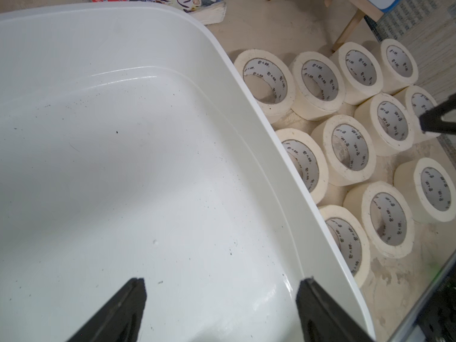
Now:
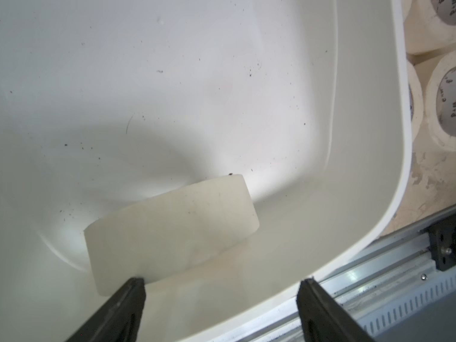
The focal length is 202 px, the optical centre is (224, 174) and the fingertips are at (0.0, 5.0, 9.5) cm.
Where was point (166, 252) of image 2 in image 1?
out of view
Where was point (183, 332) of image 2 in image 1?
out of view
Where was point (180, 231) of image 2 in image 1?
out of view
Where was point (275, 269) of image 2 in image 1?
out of view
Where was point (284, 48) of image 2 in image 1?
[251, 223]
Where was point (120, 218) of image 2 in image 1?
out of view
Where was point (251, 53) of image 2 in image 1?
[228, 237]
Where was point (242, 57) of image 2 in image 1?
[222, 242]
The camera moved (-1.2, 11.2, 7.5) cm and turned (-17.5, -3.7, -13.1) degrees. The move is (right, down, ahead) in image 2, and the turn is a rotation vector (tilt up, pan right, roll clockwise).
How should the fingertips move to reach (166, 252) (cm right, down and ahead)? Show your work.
Match in image 1: out of view, so can't triangulate
Depth by eye ≈ 10.4 cm
Right of the camera ≈ -3.0 cm
Down from the camera ≈ 3.8 cm
From the fingertips = (right, down, depth) - fingertips = (-3.0, 3.8, 10.4) - (0.0, 5.0, 9.5) = (-3.0, -1.2, 0.9) cm
Would closing now pinch that exact spot? maybe
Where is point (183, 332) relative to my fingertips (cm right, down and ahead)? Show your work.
Match in image 1: out of view, so can't triangulate
Depth by eye ≈ 12.1 cm
Right of the camera ≈ -2.5 cm
Down from the camera ≈ 8.9 cm
From the fingertips = (right, down, depth) - fingertips = (-2.5, 8.9, 12.1) - (0.0, 5.0, 9.5) = (-2.5, 3.9, 2.6) cm
Would closing now pinch that exact spot? no
